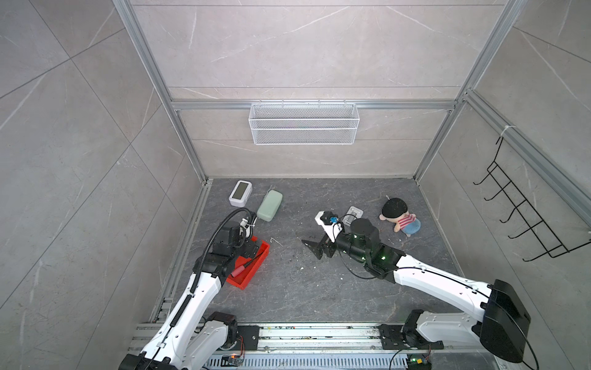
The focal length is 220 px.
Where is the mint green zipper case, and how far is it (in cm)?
(267, 211), 104.7 cm
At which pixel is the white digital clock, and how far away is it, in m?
(242, 191), 1.116 m
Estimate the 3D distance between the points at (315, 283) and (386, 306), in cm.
26.8
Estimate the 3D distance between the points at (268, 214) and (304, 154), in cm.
36.8
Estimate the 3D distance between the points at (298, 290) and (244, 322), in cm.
21.7
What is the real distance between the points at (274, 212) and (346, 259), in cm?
38.5
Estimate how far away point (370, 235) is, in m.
0.557
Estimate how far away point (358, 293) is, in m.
0.848
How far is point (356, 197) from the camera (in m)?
1.149
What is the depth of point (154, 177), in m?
0.859
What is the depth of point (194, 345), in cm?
53.2
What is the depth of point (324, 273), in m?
0.896
